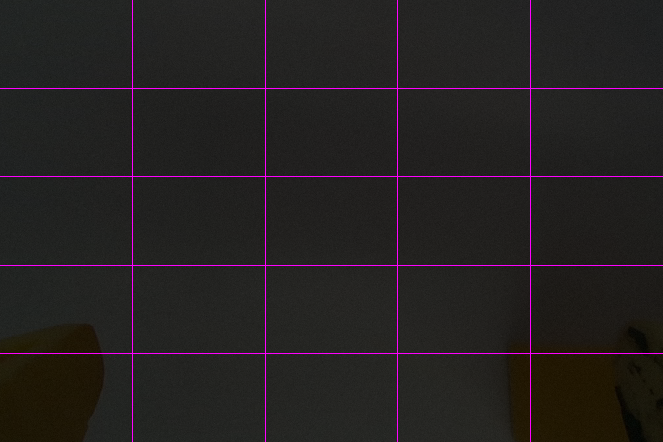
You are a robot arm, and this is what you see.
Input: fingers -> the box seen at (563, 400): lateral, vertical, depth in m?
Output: 0.074 m to the right; 0.087 m down; 0.059 m forward
